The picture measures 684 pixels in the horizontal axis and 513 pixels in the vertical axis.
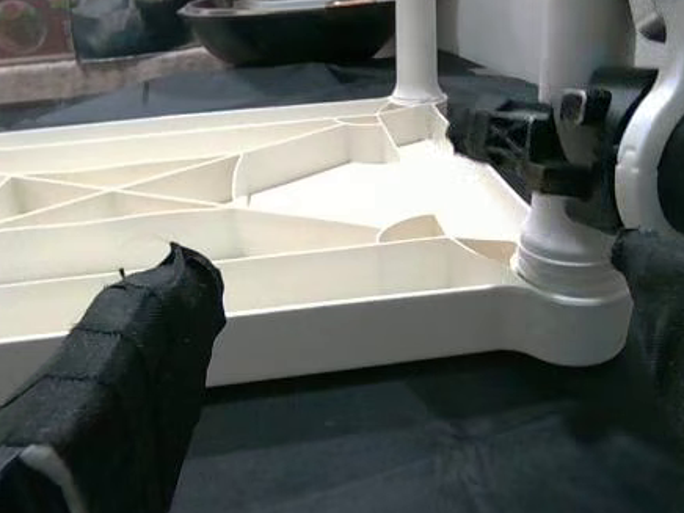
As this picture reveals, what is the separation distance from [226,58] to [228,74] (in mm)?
78

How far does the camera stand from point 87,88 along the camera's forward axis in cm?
112.6

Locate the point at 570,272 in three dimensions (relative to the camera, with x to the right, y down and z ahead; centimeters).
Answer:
(9.2, 0.6, 25.4)

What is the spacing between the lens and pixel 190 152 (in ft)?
1.697

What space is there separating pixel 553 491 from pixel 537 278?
82 mm

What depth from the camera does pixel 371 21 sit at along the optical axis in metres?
0.835

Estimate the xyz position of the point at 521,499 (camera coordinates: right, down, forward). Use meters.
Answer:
(0.062, 0.084, 0.225)

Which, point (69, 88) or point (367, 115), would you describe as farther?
point (69, 88)

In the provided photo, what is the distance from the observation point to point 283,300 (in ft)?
0.939

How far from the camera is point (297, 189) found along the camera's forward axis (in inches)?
18.68

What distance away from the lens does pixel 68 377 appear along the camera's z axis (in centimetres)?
7.1

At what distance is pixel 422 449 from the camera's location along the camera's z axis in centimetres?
24.9

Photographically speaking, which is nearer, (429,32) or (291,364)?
(291,364)

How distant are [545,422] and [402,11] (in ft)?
1.260

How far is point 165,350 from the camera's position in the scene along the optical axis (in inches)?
3.26

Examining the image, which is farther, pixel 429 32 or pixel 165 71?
pixel 165 71

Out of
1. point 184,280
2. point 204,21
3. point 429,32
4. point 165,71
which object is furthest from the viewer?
point 165,71

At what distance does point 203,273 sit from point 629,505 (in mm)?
187

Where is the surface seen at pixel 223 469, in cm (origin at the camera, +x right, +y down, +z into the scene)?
(-4.4, 7.9, 25.0)

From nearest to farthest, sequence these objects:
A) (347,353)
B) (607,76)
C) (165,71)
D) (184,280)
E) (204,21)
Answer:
(184,280) → (607,76) → (347,353) → (204,21) → (165,71)

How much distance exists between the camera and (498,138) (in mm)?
248

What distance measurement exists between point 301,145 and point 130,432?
427mm

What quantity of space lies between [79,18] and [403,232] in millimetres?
1009
